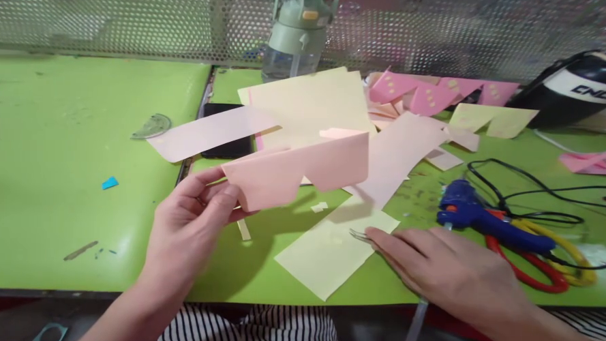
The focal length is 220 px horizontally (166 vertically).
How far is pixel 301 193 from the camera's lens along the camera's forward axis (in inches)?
11.97

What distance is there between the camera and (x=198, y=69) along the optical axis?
45.8 cm

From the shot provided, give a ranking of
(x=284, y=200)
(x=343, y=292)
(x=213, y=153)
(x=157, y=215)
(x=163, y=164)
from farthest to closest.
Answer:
(x=213, y=153)
(x=163, y=164)
(x=343, y=292)
(x=284, y=200)
(x=157, y=215)

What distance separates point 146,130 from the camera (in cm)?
30.2

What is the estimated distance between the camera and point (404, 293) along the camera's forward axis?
25.0 cm

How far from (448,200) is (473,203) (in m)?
0.026

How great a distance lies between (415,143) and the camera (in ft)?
1.372

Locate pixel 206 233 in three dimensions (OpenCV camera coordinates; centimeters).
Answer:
(-6.9, 6.0, 14.0)

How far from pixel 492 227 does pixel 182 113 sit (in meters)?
0.496

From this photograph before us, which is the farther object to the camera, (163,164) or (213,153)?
(213,153)

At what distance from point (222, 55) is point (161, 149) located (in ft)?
1.159

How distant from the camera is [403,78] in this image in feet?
1.526

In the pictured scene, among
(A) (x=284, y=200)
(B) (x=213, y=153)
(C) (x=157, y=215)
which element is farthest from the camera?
(B) (x=213, y=153)

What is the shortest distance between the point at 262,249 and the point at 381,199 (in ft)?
0.619

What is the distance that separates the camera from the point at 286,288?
211 millimetres

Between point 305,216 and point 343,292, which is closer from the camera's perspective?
point 343,292

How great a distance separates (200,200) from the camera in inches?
6.75

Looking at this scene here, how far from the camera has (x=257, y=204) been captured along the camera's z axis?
195mm

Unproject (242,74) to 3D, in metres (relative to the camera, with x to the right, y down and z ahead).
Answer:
(-0.138, -0.280, 0.491)

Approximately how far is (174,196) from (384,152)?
33.3 centimetres

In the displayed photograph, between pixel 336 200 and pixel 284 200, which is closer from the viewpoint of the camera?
pixel 284 200

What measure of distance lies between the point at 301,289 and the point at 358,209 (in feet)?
0.496

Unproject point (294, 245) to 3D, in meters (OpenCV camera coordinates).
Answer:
(-0.010, 0.116, 0.247)
